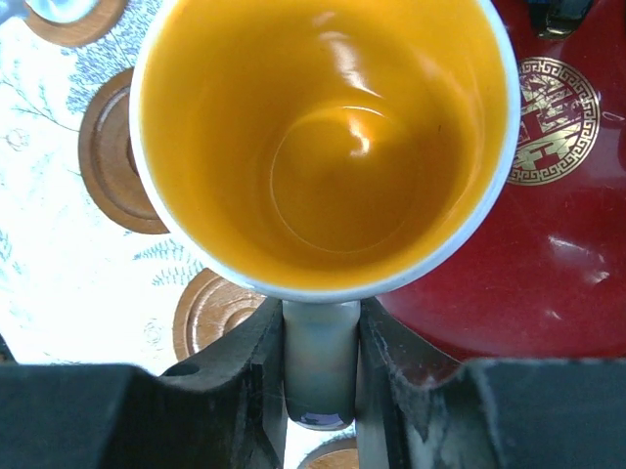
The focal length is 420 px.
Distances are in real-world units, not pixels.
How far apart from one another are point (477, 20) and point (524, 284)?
0.603 feet

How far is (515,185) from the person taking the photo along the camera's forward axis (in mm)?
236

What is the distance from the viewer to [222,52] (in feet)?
0.38

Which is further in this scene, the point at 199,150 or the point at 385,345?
the point at 199,150

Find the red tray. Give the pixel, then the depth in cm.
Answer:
[571, 255], 23.2 cm

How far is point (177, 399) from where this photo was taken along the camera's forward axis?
4.2 centimetres

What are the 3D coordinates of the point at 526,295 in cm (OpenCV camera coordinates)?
(12.3, 3.5, 23.8)

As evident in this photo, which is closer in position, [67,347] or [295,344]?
[295,344]

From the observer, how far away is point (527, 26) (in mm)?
228

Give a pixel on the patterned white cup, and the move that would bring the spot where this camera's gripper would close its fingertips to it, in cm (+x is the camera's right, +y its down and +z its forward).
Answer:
(320, 148), offset (0.0, -5.1, 0.4)

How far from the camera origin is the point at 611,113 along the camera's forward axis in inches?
8.77

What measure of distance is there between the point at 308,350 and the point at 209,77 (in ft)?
0.26

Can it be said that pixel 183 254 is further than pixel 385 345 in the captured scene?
Yes

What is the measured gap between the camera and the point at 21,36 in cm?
30.3

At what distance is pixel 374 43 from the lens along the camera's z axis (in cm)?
12.3

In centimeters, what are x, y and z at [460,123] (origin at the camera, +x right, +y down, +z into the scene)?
(3.9, -3.0, 11.2)

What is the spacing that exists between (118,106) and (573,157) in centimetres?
27.9

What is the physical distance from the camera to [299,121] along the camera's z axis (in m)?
0.15

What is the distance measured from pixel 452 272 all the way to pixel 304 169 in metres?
0.13
